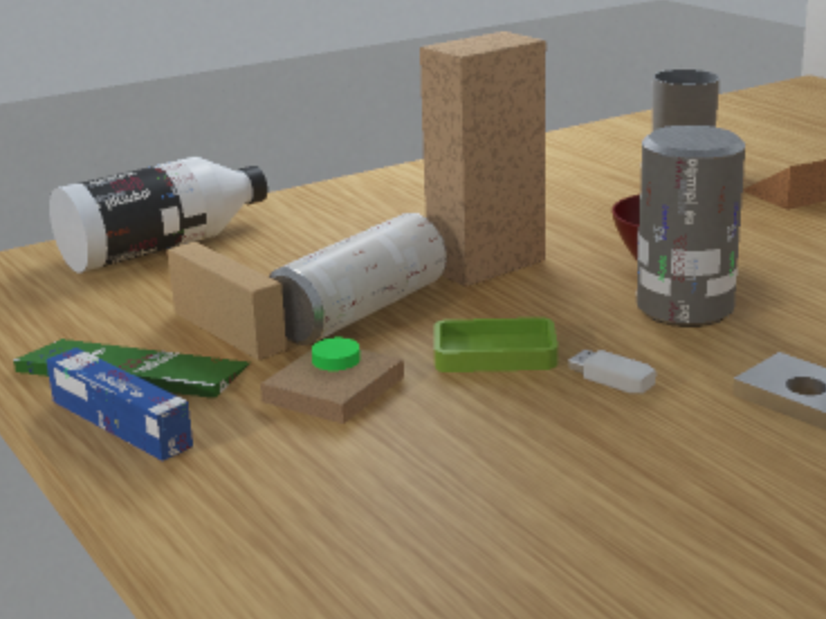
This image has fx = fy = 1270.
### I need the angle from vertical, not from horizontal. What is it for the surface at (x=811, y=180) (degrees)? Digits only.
0

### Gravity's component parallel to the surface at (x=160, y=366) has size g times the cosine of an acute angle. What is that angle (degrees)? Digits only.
81

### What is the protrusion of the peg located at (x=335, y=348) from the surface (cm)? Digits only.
0.8

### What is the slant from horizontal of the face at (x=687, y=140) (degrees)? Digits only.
1

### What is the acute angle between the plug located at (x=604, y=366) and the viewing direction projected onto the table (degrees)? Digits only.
48

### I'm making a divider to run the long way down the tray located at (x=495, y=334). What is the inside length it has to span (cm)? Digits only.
7.0

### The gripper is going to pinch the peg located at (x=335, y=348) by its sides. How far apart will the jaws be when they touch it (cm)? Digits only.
2.9

